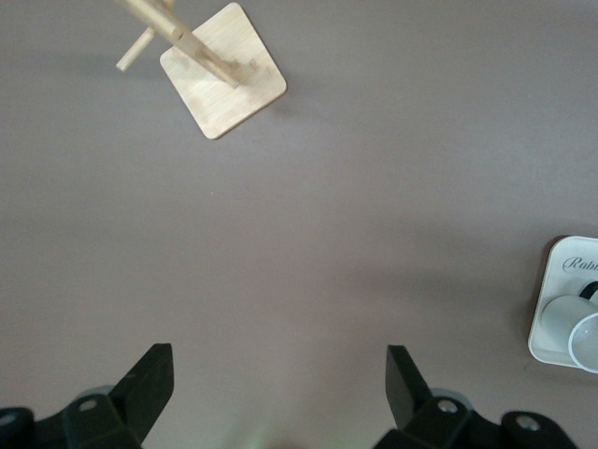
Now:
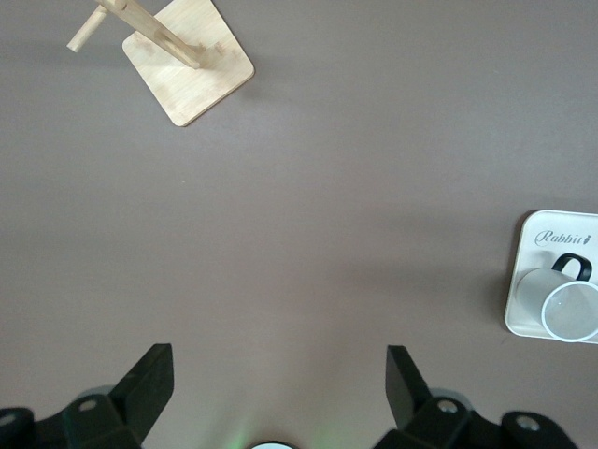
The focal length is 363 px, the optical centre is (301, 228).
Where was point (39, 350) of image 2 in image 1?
[65, 349]
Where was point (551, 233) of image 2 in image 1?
[580, 260]
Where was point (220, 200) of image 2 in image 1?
[246, 212]
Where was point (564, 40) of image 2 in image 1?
out of view
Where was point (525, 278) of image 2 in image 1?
[551, 304]
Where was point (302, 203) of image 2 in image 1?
[327, 218]
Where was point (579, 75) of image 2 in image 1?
out of view
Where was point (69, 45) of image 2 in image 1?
[118, 64]
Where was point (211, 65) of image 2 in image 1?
[245, 80]
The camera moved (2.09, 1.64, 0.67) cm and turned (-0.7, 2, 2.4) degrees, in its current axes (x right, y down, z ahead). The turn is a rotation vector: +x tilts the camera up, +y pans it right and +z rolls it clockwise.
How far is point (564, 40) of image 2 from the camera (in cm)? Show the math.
Match in image 1: out of view, so can't triangulate
Depth ≈ 54.6 cm
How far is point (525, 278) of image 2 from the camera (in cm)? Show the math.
Match in image 1: (551, 304)
Lens distortion: small
Without the rotation = (551, 304) rotated by (0.7, -2, -2.4) degrees = (535, 288)
Parallax in x = 535 - 525 = 10 px
Pixels from centre = 535 - 301 = 234 px
Depth = (focal length · move right - pixels from centre · move ahead) / parallax = (363 · 2.09 - 234 · 0.67) / 10 = (758.67 - 156.78) / 10 = 601.89 / 10 = 60.2 cm
